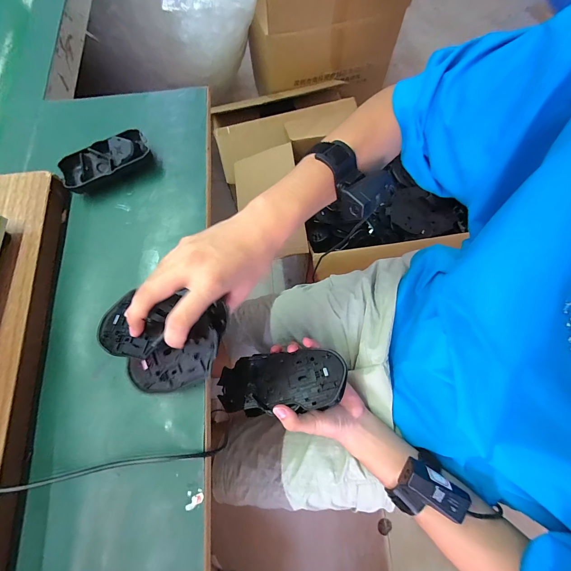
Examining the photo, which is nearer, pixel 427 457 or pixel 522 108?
pixel 522 108

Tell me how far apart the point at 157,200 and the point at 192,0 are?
2.736 ft

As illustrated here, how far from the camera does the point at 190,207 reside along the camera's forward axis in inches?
14.56

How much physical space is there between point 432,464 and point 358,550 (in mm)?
721

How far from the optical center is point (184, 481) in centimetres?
28.4

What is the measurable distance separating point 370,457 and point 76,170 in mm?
527

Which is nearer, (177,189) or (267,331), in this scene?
(177,189)

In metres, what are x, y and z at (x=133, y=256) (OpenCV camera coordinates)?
(-0.186, -0.036, 0.353)

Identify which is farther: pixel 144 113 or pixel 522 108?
pixel 144 113

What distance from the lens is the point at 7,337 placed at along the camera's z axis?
0.978 feet

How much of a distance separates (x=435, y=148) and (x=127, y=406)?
0.44 meters

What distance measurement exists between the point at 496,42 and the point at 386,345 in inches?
13.64

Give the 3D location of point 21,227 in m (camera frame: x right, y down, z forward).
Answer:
(-0.310, -0.068, 0.339)

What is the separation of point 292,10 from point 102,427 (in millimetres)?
1164

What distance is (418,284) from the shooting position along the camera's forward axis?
437 mm

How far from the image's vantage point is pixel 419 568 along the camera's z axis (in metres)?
0.83

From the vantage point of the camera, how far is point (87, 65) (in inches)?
37.60

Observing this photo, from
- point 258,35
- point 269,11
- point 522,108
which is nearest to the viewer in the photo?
point 522,108

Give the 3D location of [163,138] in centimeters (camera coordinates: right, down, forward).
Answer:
(-16.9, -20.3, 39.8)

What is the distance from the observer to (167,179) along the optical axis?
1.247ft

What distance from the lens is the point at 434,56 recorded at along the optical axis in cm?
31.1

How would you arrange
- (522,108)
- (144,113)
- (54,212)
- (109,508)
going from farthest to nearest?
(144,113) > (54,212) > (109,508) > (522,108)

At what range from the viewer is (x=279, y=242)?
0.990ft
